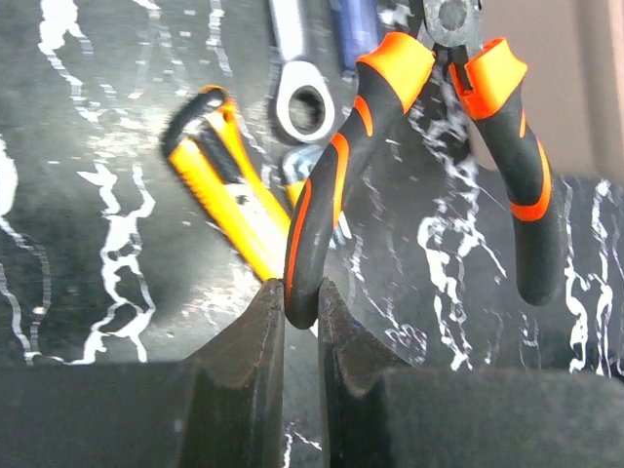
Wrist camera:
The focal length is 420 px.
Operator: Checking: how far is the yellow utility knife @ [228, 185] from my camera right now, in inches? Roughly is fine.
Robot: The yellow utility knife @ [228, 185] sits about 8 in away.
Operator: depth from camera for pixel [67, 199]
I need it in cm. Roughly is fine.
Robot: 18 cm or so.
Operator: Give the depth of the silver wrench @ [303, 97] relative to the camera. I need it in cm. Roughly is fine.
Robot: It's 23 cm away.
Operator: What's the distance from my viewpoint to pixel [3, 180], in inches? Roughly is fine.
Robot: The camera is 7 in from pixel [3, 180].
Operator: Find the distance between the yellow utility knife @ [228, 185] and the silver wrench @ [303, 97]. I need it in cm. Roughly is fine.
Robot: ~7 cm
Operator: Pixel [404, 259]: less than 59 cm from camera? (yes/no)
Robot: yes
